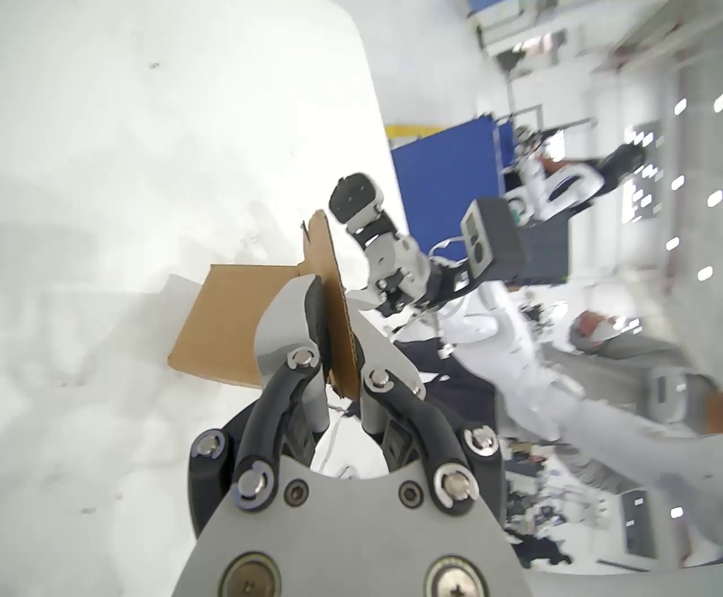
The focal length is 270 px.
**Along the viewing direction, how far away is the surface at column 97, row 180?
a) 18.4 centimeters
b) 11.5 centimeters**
a

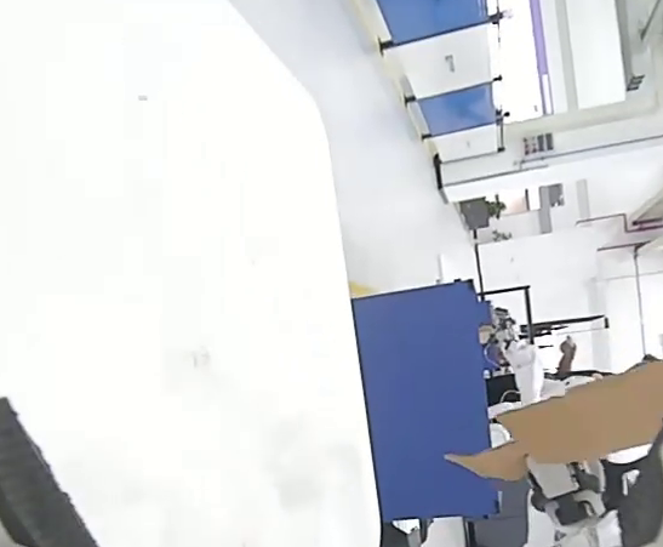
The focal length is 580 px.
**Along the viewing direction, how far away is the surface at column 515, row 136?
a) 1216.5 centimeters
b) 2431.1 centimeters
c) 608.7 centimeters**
c

